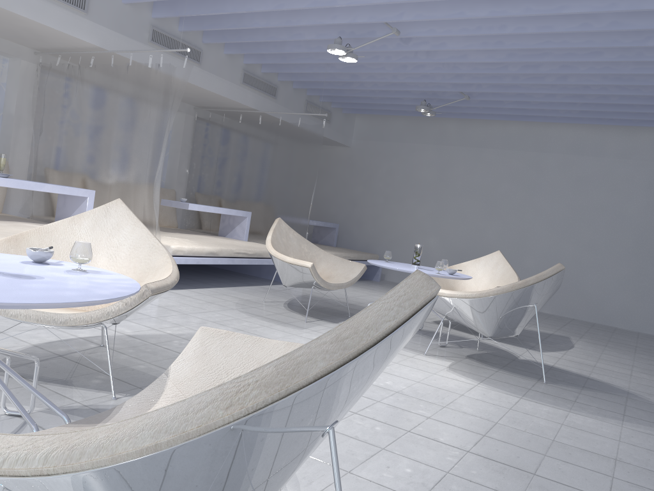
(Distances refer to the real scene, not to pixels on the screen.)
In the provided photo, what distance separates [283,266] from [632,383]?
2.64m

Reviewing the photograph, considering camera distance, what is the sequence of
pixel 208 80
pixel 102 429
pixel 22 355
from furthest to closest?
pixel 208 80
pixel 22 355
pixel 102 429

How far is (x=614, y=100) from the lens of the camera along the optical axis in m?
5.93

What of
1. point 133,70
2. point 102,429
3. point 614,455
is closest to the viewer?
point 102,429

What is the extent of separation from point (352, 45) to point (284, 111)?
6.94ft

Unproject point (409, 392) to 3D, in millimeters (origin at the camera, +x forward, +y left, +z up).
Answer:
(2904, -424, -751)

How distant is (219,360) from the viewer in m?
1.48

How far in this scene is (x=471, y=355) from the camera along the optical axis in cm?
405

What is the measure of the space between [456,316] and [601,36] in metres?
2.56

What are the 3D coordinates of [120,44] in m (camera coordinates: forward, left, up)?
(5.15, 1.88, 1.83)

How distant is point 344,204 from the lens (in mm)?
9183

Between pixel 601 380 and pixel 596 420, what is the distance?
1.12 meters

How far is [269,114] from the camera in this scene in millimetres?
7197

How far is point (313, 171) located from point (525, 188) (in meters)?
3.16

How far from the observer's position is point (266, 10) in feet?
15.6

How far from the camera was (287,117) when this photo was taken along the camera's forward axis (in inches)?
297

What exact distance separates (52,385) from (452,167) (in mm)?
6947

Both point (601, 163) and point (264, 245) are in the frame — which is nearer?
point (264, 245)

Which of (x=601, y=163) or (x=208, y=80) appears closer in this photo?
(x=208, y=80)

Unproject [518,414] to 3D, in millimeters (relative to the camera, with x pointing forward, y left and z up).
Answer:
(2803, -947, -836)

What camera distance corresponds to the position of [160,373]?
259 cm

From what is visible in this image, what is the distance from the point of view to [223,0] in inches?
195

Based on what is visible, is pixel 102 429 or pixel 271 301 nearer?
pixel 102 429
